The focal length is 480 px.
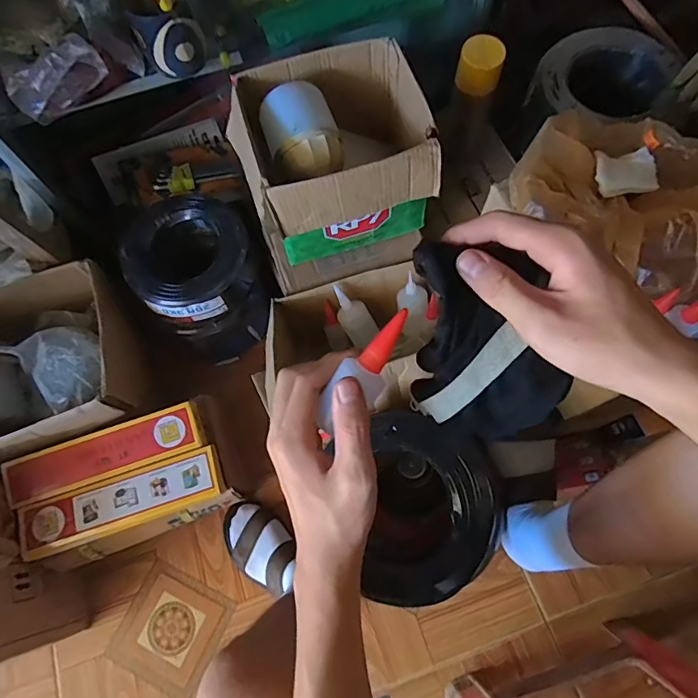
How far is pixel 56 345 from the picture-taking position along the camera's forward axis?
794mm

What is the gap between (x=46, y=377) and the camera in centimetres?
77.7

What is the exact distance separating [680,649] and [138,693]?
0.90 m

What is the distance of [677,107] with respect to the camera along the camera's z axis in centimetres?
68.0

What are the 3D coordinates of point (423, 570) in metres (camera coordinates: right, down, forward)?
(0.104, 0.312, 0.679)

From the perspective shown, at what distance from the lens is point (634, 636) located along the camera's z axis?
72.7 centimetres

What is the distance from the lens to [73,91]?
65.5 cm

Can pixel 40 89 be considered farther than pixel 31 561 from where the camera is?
No

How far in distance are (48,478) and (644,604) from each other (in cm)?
99.9

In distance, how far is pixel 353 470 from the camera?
0.955 ft

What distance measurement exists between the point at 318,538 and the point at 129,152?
96.9cm

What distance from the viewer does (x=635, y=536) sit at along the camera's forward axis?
450 millimetres

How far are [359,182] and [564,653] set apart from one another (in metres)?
0.80

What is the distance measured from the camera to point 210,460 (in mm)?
745

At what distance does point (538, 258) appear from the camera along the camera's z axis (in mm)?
267

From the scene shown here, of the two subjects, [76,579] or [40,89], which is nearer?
[40,89]

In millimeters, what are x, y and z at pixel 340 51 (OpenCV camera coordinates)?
(-12, -404, 653)

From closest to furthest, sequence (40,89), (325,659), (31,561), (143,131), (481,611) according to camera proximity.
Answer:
1. (325,659)
2. (40,89)
3. (31,561)
4. (481,611)
5. (143,131)

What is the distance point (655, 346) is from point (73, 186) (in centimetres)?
105.0

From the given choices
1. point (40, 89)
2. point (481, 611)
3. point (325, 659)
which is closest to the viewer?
point (325, 659)

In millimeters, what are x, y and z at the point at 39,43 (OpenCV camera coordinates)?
(-404, -399, 628)

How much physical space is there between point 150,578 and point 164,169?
30.53 inches
